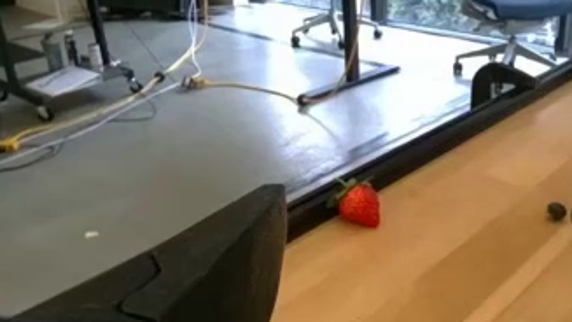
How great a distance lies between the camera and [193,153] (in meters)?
2.417

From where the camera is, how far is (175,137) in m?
2.578

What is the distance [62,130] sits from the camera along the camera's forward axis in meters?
2.703

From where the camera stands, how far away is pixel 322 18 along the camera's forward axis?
3642mm

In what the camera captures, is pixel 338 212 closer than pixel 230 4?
Yes

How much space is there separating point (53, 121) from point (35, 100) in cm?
14.3

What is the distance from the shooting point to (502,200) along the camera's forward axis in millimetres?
447

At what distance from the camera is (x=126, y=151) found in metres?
2.487

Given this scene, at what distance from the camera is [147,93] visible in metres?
3.073

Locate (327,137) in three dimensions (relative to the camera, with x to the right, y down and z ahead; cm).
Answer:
(18.6, -10.3, 244.4)

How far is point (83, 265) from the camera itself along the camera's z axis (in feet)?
5.887

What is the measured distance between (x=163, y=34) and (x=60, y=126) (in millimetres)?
1615

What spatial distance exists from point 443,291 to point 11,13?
15.756 ft

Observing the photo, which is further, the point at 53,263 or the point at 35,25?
the point at 35,25

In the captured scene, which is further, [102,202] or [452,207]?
[102,202]

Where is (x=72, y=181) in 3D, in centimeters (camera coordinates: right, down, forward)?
(-78.2, 6.9, 228.2)

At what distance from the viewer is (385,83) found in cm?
302.9

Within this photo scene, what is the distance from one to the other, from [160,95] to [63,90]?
0.457 meters

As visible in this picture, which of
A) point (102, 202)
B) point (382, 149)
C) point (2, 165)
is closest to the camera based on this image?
point (382, 149)

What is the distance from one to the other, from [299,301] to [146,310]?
0.983ft

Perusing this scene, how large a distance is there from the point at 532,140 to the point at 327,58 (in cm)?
297.7

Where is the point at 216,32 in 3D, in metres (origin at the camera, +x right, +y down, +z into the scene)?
(-0.494, -0.937, 4.191)

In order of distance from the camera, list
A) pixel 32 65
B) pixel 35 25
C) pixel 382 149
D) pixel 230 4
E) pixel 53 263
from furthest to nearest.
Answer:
pixel 230 4 → pixel 35 25 → pixel 32 65 → pixel 53 263 → pixel 382 149
